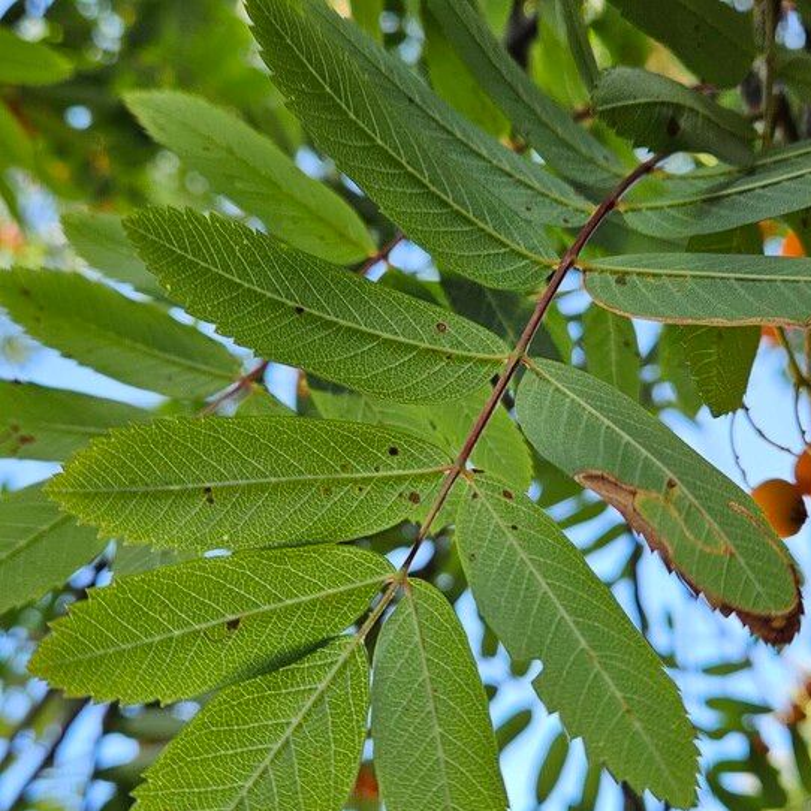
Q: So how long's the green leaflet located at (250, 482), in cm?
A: 5 centimeters
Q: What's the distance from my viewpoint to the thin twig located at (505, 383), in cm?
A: 21 centimeters
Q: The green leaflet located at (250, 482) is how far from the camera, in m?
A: 0.20 meters
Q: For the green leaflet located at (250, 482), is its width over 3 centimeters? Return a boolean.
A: False
